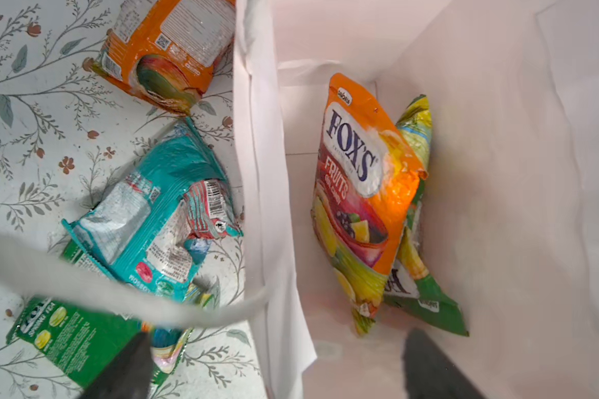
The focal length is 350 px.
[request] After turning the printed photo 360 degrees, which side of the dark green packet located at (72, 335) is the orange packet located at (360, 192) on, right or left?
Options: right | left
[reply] right
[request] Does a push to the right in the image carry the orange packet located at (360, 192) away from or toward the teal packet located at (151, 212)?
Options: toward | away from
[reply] away from
